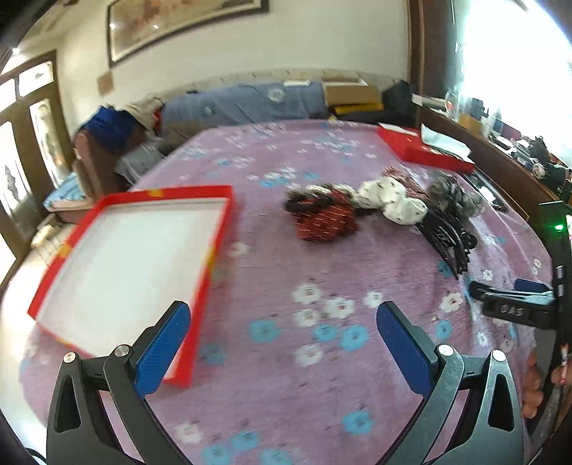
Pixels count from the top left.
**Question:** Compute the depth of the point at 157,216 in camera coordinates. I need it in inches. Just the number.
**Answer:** 11.2

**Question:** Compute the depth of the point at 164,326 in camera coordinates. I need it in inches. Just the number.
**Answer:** 3.2

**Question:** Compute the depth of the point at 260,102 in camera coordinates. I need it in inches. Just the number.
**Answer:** 56.0

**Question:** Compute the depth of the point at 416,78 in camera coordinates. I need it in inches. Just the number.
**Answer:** 38.6

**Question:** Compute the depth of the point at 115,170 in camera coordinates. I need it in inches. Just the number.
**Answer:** 51.2

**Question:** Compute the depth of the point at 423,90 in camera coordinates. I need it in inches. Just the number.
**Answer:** 37.3

